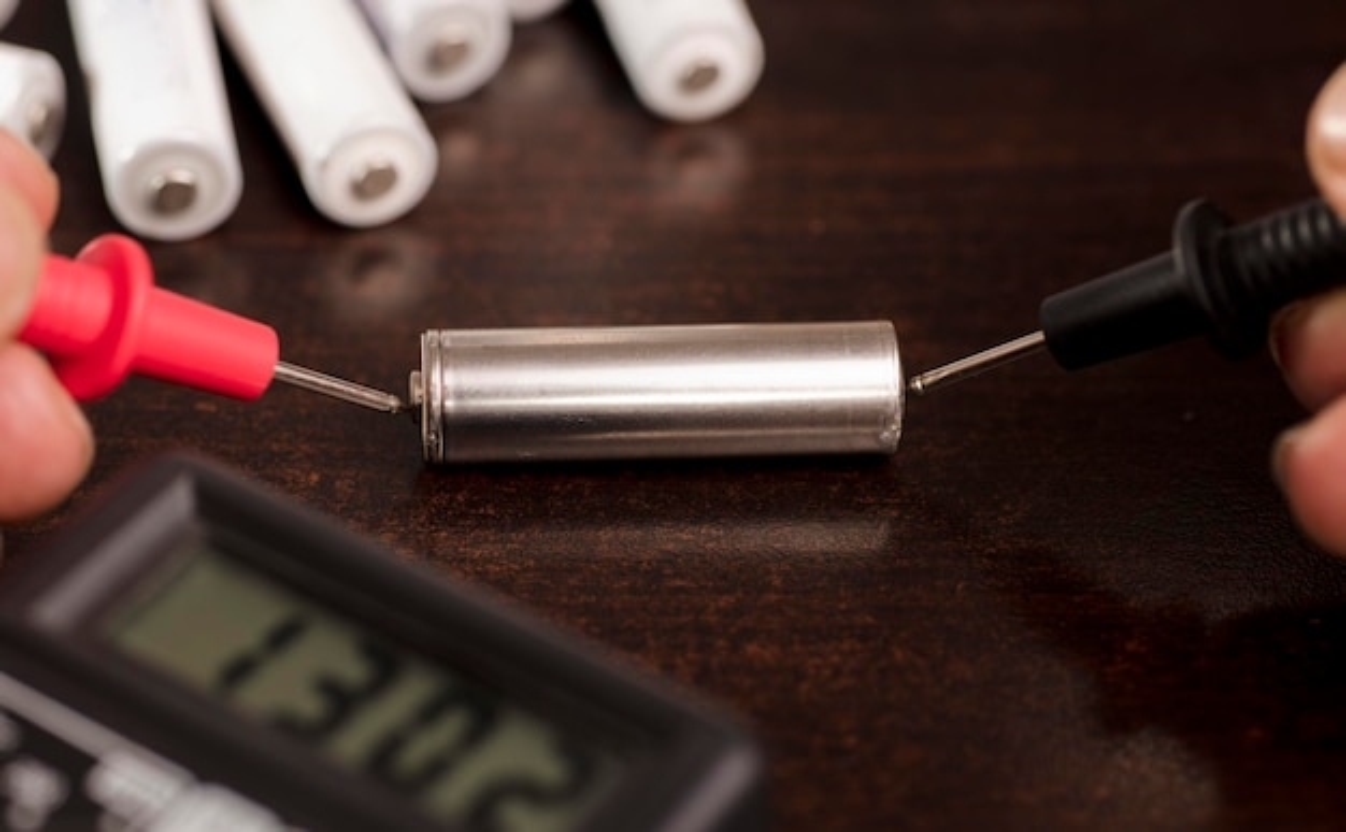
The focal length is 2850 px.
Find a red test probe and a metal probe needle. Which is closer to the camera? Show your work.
Red test probe: at (158, 334), depth: about 27.5 cm
Metal probe needle: at (977, 364), depth: about 30.5 cm
Compare the depths: 27.5 < 30.5
Closer to the camera: red test probe
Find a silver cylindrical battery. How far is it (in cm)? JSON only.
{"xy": [656, 390], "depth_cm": 29.2}
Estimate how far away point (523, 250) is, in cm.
32.9
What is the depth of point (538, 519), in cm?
29.2
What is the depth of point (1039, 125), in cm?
35.3
